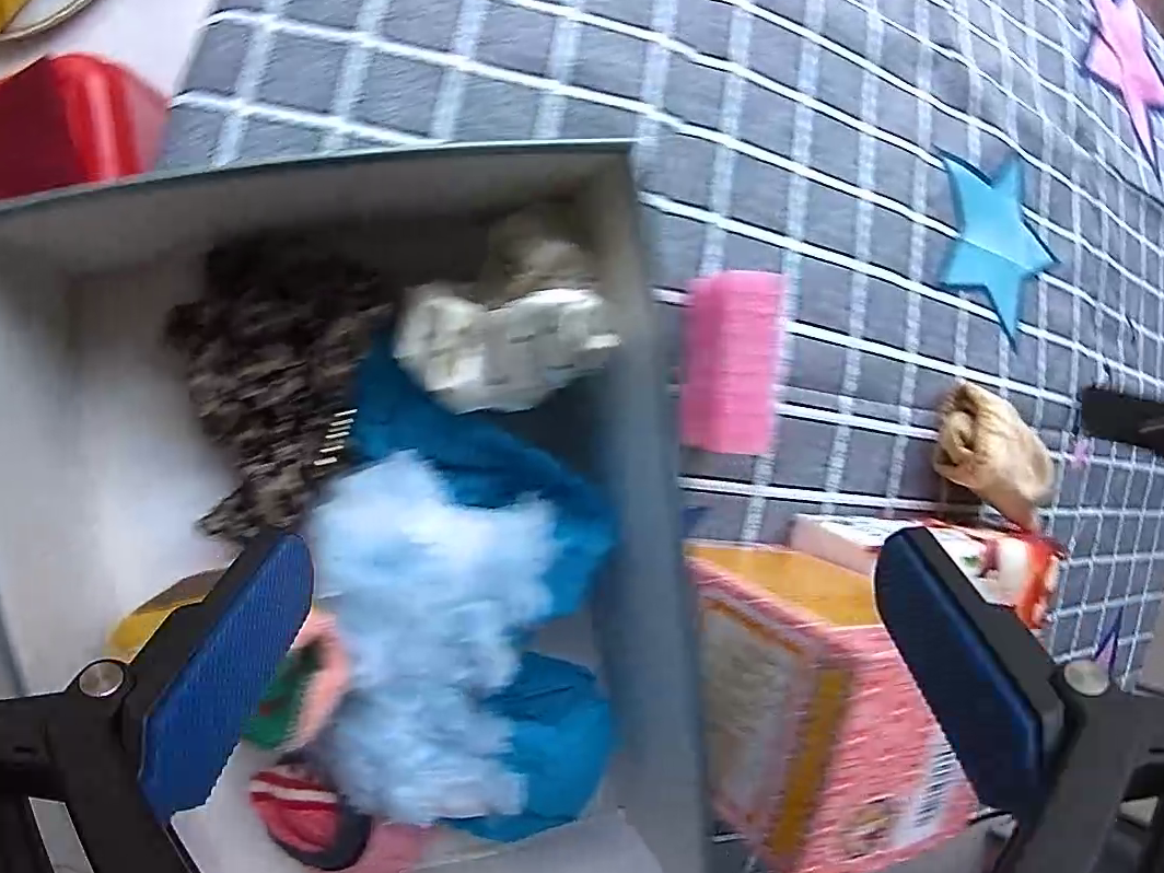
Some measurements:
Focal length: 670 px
The span of the pink sponge from edge to edge is 1.5 inches.
The object referred to as the pink sponge is roughly 2.7 inches long.
